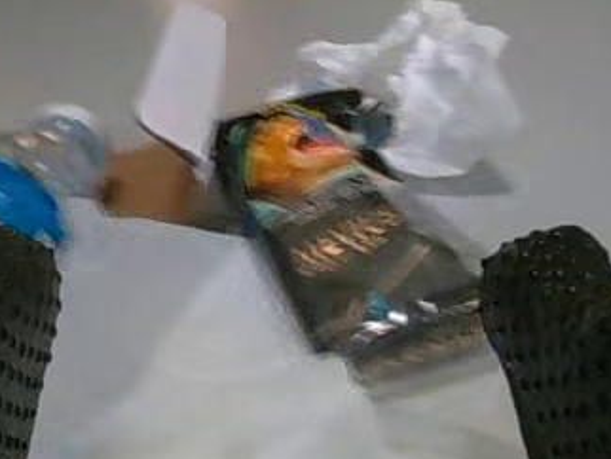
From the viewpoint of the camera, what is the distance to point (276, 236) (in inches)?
7.87

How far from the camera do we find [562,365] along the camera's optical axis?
0.09 metres

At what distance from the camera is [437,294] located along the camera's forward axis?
177 mm

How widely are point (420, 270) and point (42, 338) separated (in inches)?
4.26

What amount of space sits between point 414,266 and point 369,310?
1.6 cm

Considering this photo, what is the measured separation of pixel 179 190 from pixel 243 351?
8.2cm

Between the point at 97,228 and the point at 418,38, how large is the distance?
13.1 centimetres

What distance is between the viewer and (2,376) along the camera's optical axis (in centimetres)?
7.5

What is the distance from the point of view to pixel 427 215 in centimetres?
20.2

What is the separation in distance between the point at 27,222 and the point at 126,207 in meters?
0.06

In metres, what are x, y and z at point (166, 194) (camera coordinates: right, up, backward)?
(-0.045, 0.011, -0.244)

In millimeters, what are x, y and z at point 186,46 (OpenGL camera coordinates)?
(-37, 56, -231)

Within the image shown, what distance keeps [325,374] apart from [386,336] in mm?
16

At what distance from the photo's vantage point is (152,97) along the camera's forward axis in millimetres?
198

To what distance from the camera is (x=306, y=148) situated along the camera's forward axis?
0.22m

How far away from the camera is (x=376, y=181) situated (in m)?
0.21

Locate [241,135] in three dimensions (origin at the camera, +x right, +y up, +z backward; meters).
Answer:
(-0.020, 0.028, -0.230)

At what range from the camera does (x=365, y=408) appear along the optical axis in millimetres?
170
